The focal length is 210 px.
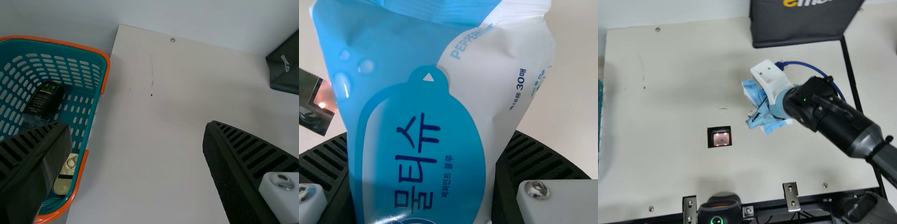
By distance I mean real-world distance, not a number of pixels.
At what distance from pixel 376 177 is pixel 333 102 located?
0.20 m

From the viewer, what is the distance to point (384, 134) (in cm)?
6.6

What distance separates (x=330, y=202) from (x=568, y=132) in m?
0.24

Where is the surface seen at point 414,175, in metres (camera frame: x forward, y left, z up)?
(0.070, 0.012, -0.022)

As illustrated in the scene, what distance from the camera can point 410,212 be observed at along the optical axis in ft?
0.24

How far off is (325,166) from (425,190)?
0.04 meters

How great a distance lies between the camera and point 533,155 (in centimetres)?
8.5

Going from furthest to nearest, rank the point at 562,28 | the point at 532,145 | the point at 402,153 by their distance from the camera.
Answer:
the point at 562,28 → the point at 532,145 → the point at 402,153

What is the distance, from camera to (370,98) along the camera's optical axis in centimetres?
6.4

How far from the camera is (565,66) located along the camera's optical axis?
0.755ft

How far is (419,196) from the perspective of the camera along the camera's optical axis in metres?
0.07

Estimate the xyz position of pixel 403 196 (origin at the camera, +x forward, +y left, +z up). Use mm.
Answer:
(71, 16, -29)

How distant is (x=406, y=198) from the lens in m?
0.07

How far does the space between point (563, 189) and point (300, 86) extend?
0.882 ft

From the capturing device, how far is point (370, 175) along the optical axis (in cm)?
6.9

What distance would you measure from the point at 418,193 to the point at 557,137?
0.699 feet

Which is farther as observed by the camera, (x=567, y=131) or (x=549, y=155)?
(x=567, y=131)

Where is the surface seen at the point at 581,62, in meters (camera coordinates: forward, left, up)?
(0.230, -0.149, 0.056)

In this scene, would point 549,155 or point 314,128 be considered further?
point 314,128

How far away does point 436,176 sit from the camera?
0.232 ft

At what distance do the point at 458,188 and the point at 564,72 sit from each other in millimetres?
215

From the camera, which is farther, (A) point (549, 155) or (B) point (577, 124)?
(B) point (577, 124)

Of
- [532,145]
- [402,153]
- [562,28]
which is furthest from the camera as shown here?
[562,28]
